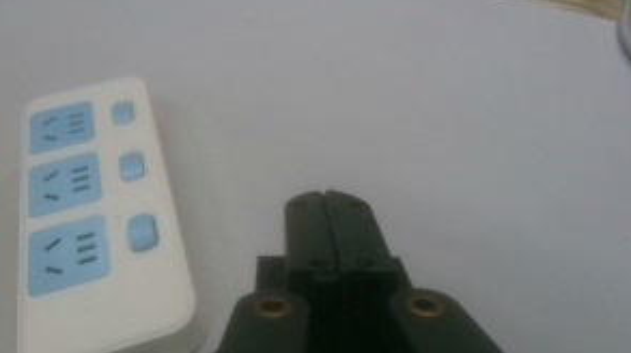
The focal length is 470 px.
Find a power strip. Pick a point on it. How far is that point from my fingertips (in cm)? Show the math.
Where the fingertips would meet: at (318, 225), depth ≈ 11.2 cm
Power strip: at (100, 231), depth ≈ 21.0 cm
Forward = object depth - fingertip depth = 21.0 - 11.2 = 9.8 cm
Right of the fingertips ≈ -9.0 cm
Down from the fingertips ≈ 0.9 cm
Distance = √(forward² + right² + down²) = √(9.8² + (-9.0)² + 0.9²) = 13.3 cm
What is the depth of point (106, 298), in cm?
19.0
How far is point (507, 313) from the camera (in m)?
0.212
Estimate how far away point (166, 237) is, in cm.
20.7
